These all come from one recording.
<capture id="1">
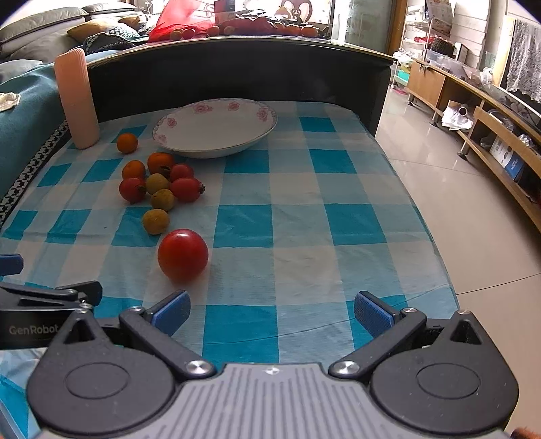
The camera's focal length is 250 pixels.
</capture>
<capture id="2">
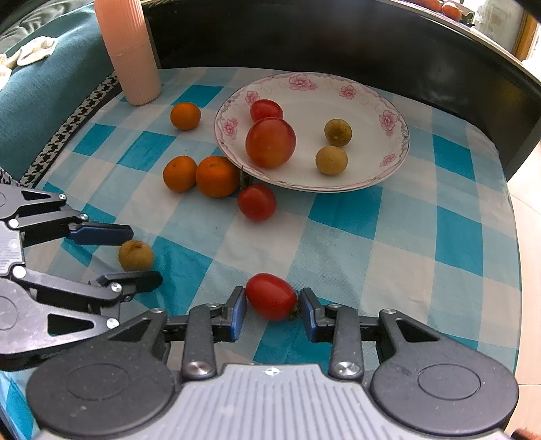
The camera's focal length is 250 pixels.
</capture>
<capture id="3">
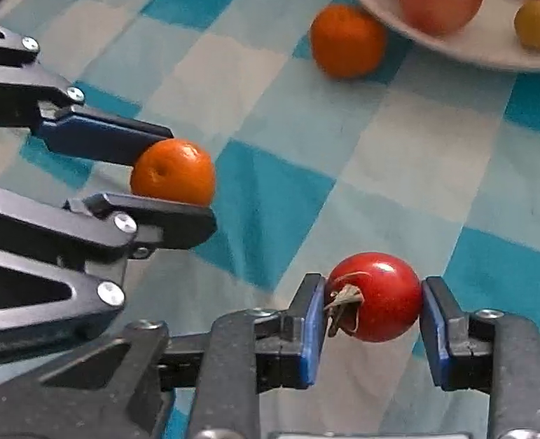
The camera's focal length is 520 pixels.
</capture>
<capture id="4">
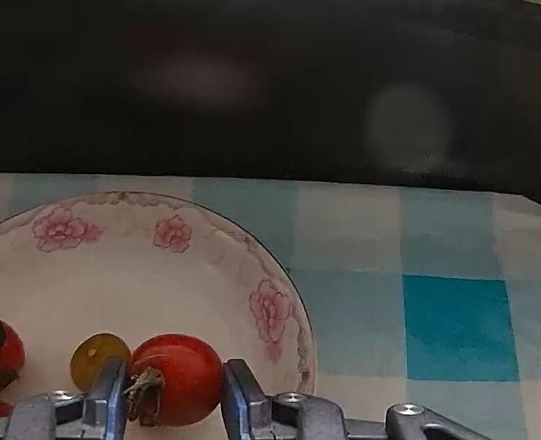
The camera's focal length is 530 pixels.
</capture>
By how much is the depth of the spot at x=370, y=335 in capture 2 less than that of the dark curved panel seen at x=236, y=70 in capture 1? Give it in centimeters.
28.5
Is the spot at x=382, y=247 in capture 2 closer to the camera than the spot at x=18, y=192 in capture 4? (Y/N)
Y
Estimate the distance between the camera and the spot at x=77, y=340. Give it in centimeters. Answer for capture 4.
22.0
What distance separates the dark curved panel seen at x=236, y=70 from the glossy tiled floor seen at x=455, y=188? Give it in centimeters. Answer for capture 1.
93.4
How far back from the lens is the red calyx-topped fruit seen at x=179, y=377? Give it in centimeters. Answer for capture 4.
12.6
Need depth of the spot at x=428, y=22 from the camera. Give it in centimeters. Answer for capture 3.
21.9
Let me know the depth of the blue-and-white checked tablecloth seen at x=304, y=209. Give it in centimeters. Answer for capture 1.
25.6
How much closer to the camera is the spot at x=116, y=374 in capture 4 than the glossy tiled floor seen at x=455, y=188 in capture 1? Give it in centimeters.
69.9
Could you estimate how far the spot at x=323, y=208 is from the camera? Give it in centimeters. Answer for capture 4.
27.8
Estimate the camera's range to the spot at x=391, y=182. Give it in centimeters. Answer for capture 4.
28.5
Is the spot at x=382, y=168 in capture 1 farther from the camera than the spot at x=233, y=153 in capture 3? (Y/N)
Y
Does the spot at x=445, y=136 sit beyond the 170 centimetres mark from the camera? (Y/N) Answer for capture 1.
N
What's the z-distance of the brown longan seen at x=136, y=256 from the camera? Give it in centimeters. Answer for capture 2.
16.2
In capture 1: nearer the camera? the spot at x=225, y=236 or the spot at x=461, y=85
spot at x=225, y=236
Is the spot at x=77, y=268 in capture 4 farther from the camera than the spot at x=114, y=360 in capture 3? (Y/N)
Y
